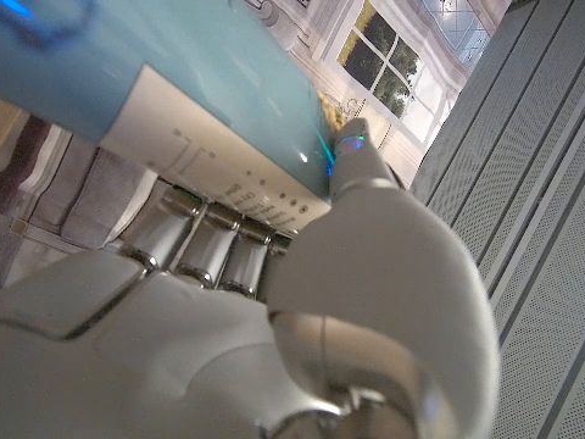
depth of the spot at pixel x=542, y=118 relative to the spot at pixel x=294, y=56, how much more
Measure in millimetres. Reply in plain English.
113 millimeters behind.
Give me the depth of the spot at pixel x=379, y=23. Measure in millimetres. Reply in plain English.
Close to 737 millimeters.
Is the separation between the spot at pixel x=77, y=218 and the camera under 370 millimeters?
No.
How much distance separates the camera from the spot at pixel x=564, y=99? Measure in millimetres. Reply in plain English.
Somewhere near 761 millimeters.
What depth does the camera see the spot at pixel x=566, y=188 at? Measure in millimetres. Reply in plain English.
The depth is 686 millimeters.
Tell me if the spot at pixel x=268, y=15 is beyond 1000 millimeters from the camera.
No.
